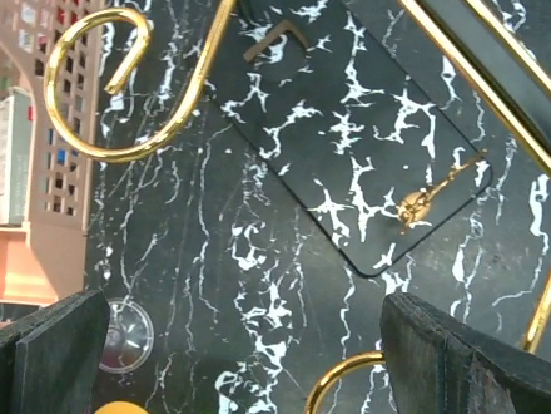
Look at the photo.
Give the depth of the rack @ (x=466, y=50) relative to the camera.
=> Close to 16.1 cm.
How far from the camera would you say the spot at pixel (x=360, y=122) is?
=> Roughly 42.5 cm.
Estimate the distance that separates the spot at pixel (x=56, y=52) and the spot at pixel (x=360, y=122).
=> Just about 29.3 cm.
